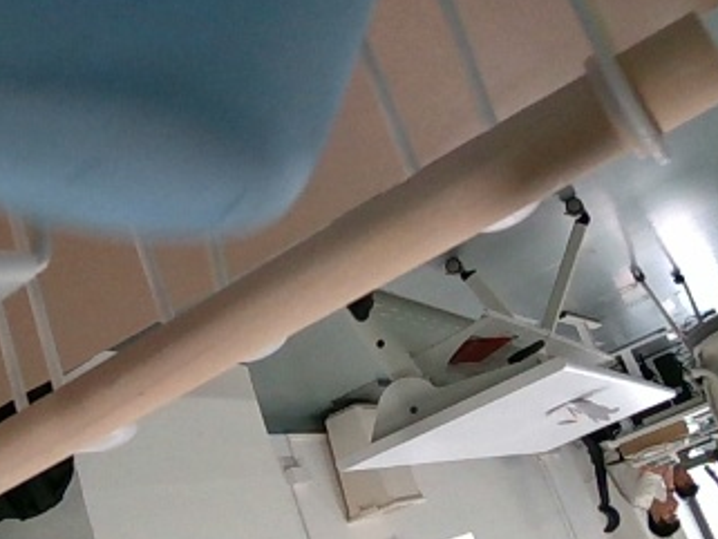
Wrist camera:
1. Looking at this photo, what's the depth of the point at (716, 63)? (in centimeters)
Maybe 13 centimeters.
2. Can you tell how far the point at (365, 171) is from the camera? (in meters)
That's 0.52 meters.
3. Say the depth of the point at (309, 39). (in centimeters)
Approximately 12 centimeters.
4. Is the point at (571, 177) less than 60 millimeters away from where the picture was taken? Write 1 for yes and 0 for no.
0
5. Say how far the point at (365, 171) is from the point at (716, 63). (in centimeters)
Roughly 39 centimeters in a straight line.
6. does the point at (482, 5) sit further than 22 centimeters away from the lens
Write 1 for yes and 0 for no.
1
